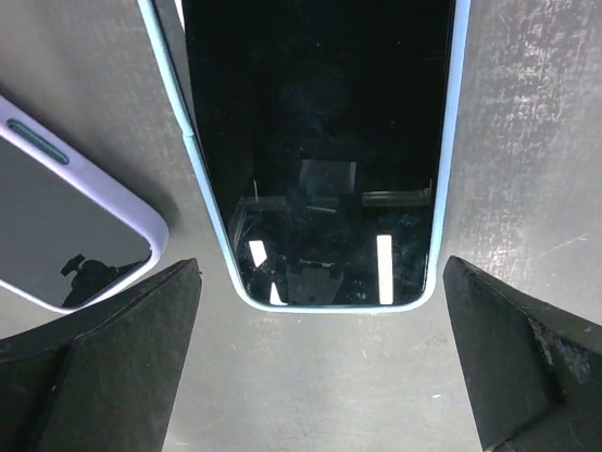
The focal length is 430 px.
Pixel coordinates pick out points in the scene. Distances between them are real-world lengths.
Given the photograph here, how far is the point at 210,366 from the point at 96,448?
0.145m

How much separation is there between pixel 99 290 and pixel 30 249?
0.095ft

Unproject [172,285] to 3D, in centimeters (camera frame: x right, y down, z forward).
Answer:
(-3.7, 1.7, 12.6)

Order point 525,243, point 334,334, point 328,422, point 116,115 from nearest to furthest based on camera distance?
point 116,115, point 525,243, point 334,334, point 328,422

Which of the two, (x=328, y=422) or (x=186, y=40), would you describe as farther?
(x=328, y=422)

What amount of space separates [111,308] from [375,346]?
0.136m

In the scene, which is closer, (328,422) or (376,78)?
(376,78)

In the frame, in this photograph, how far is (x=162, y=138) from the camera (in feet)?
0.438

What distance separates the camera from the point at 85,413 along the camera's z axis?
8.2 cm

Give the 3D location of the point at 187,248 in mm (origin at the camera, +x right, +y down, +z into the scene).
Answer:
(-44, 9, 167)

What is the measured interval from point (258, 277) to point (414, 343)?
0.285 feet

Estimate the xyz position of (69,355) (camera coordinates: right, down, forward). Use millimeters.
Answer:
(-41, 23, 77)

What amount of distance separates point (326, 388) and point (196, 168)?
0.156 m

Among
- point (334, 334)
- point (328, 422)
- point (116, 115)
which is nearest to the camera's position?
point (116, 115)

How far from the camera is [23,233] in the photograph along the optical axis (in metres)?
0.152

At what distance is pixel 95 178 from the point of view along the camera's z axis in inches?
5.39

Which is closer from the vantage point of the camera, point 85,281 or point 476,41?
point 476,41

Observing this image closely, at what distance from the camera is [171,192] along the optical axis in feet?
0.485

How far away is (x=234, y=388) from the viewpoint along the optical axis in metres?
0.243

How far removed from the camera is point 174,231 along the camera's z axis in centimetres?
16.1

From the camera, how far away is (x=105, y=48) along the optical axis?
115 millimetres

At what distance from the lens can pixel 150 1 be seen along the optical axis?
0.342 feet
